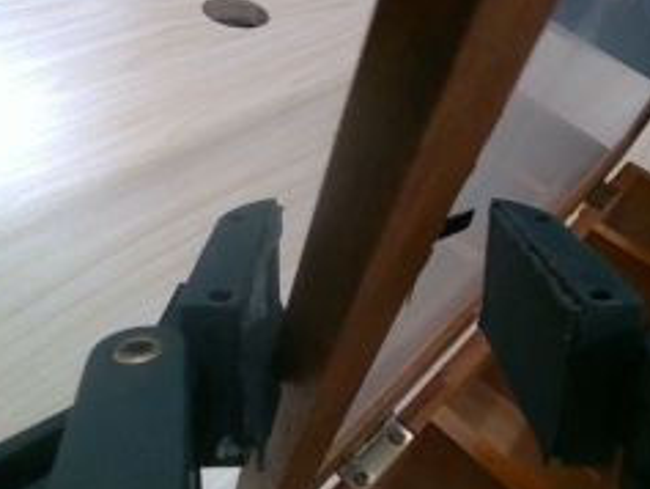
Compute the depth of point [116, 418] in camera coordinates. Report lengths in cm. ~5.8 cm.
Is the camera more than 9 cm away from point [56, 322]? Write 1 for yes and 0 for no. 1
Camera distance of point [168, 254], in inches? ~10.2 in.
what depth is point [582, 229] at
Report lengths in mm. ~249 mm.
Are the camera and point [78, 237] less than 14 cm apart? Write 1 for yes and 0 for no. 0
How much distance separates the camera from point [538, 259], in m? ~0.082 m.
